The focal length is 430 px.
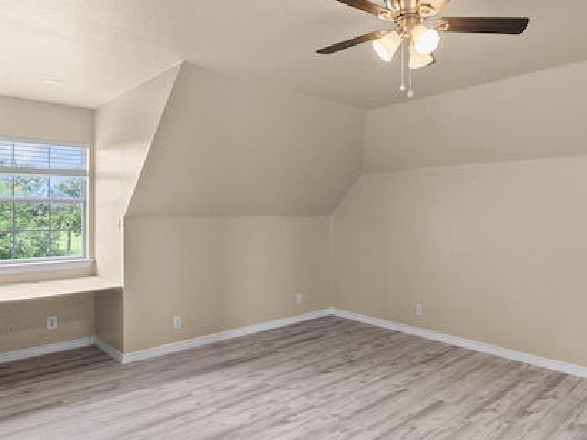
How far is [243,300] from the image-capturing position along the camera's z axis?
507 centimetres

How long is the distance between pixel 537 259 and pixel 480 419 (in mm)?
1705

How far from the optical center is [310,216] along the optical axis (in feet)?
18.8

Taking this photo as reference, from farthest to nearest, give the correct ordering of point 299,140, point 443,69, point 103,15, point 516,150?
1. point 299,140
2. point 516,150
3. point 443,69
4. point 103,15

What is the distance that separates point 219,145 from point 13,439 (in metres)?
2.64

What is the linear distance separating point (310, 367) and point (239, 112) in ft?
7.95

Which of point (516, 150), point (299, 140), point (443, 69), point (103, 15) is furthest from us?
point (299, 140)

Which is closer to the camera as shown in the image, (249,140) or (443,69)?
(443,69)

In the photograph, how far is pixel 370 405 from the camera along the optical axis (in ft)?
10.3

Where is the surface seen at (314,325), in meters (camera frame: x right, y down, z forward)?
(0.29, 1.32, 5.39)

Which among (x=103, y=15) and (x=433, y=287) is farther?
(x=433, y=287)

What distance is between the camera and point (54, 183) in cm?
488

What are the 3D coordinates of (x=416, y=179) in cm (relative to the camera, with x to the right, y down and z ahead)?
(143, -47, 483)

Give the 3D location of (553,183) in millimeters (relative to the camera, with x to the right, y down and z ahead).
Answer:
(2386, -336, 3640)

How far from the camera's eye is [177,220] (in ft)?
15.2

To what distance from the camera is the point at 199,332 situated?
187 inches

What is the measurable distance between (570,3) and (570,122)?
4.80 ft

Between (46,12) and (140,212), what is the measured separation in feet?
6.63

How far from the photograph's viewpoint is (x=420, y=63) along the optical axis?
2.29m

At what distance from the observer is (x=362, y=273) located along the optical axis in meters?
5.48

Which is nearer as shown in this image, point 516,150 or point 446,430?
point 446,430

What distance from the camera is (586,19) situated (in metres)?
2.26

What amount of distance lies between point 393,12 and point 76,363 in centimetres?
410
